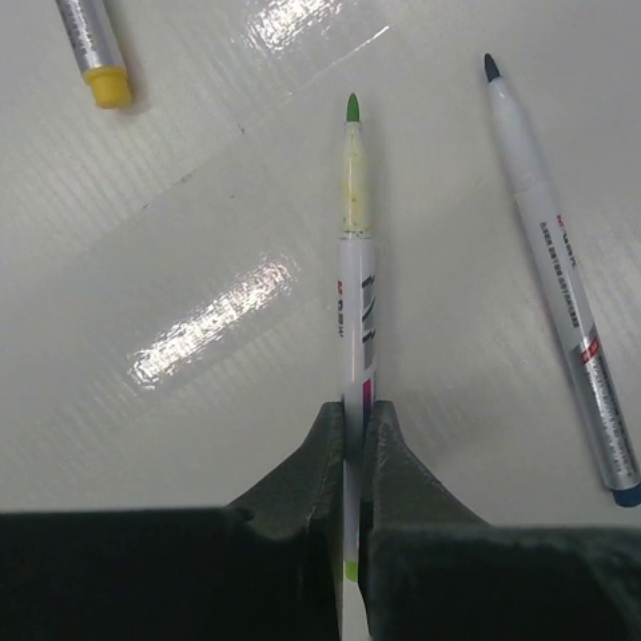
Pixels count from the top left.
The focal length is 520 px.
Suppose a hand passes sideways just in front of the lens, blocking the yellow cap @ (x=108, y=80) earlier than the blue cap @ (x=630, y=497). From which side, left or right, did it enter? left
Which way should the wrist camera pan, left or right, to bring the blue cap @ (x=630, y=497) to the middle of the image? right
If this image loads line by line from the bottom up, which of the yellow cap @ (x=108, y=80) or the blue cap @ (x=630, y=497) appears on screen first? the blue cap
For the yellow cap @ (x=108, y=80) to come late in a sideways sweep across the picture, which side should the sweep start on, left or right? right
